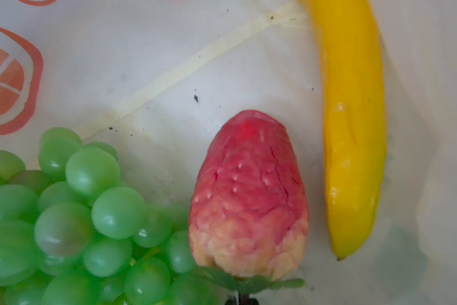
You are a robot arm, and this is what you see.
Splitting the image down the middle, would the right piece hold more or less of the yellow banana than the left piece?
more
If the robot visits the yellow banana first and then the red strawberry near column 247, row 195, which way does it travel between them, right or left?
left
